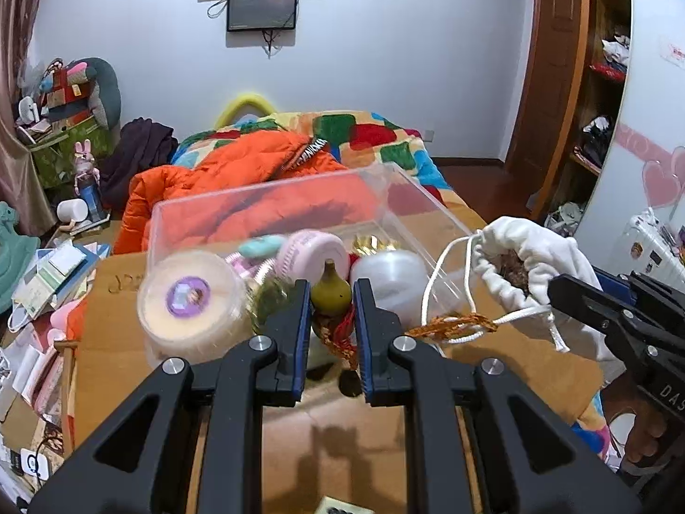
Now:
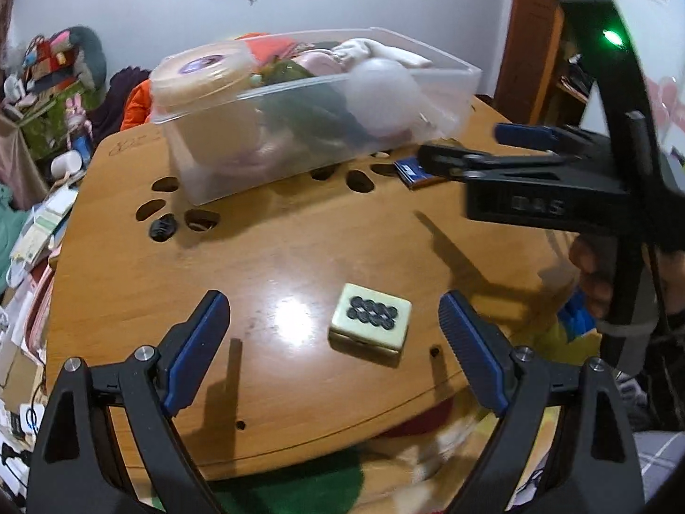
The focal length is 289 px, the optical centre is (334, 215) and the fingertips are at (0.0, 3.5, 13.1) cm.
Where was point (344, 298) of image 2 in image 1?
[322, 508]
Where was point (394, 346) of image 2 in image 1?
out of view
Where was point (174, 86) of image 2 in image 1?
[163, 336]
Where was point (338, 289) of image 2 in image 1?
[317, 499]
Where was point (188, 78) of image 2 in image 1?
[176, 327]
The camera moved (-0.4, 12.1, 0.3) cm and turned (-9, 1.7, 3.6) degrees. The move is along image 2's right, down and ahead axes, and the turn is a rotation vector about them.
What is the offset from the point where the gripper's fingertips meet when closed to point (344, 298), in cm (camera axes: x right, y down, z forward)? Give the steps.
In image 1: (322, 508)
Lens distortion: too large to triangulate
Depth by eye: about 12.7 cm
Right of the camera: about 0.5 cm
Down from the camera: about 3.8 cm
Offset = (right, down, depth) - fingertips = (0.5, 3.8, 12.7) - (0.0, 3.5, 13.1) = (0.5, 0.3, -0.4) cm
Between the fingers? yes
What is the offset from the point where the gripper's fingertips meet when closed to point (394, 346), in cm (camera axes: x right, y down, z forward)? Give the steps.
In image 1: out of view, so can't triangulate
Depth by eye: about 11.2 cm
Right of the camera: about 2.6 cm
Down from the camera: about 5.6 cm
Offset = (right, down, depth) - fingertips = (2.6, 5.6, 11.2) - (0.0, 3.5, 13.1) = (2.6, 2.1, -1.9) cm
Between the fingers? maybe
